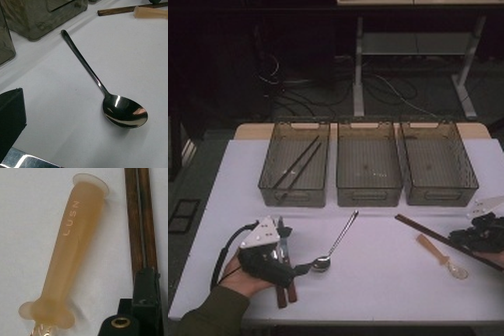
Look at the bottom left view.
Input: Estimate the distance between the camera and the translucent amber plastic spoon at (69, 259). I need it in mm. No need to be exact.
Output: 119mm
Input: Estimate the distance between the camera and the surface at (41, 295). I need it in mm. No need to be exact.
Output: 118mm
Input: Estimate the distance between the camera and the surface at (78, 283). I need it in mm. No need to be exact.
Output: 126mm
Input: Estimate the distance between the camera and the surface at (13, 257). I need it in mm. No need to be exact.
Output: 141mm
Input: Estimate the distance between the camera and the surface at (50, 243). I need it in mm. No need to be exact.
Output: 139mm
Input: Estimate the distance between the camera and the surface at (75, 301). I need it in mm. No need to be exact.
Output: 123mm
Input: So how far away from us is the surface at (69, 276) in this picture? I need it in mm. No need to be exact.
Output: 118mm
Input: Distance, the translucent amber plastic spoon at (69, 259) to the surface at (13, 257)? I need it in mm. No need to be exact.
Output: 38mm
